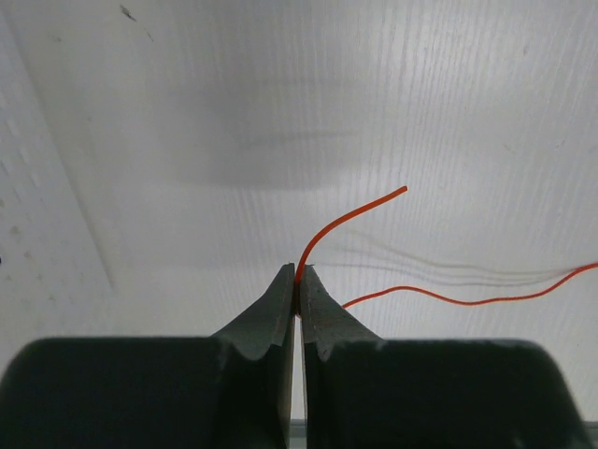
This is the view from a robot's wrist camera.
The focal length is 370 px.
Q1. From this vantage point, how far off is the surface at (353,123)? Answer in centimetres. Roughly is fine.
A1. 17 cm.

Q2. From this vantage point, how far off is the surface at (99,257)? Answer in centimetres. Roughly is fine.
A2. 21 cm.

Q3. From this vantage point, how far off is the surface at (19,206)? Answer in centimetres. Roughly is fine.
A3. 19 cm.

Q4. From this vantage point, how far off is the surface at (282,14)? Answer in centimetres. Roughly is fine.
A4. 15 cm.

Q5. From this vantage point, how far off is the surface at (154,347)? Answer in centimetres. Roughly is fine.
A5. 3 cm.

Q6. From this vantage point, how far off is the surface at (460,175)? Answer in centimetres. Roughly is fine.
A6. 18 cm.

